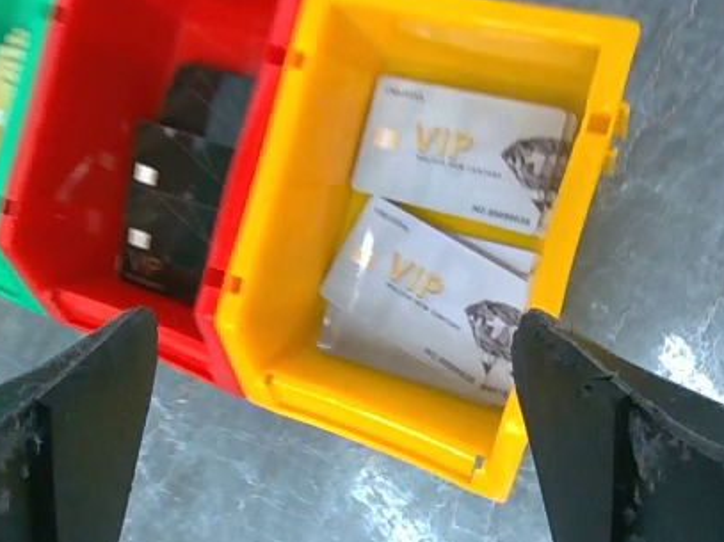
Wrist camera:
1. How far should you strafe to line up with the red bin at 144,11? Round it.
Roughly 9 centimeters left for the red bin at 144,11.
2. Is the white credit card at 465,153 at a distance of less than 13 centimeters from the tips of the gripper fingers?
Nope.
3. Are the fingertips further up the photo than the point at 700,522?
Yep.
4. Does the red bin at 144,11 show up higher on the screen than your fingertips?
Yep.
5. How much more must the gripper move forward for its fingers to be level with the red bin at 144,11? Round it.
That'd be 22 centimeters.
